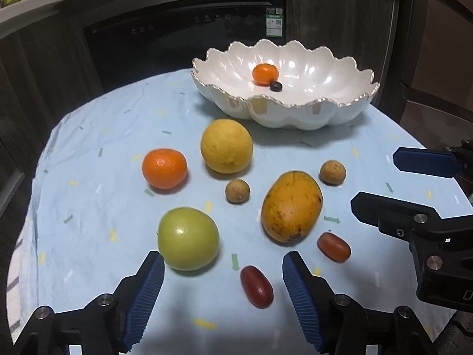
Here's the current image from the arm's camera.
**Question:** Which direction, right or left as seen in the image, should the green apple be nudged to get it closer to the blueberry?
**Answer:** right

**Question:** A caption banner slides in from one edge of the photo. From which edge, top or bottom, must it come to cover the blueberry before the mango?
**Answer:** top

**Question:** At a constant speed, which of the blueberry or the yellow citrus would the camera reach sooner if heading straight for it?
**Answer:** the yellow citrus

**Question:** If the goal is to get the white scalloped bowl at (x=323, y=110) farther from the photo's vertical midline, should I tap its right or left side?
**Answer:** left

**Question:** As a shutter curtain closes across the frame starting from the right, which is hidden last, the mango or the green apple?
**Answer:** the green apple

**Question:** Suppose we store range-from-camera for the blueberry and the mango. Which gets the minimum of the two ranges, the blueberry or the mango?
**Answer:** the mango

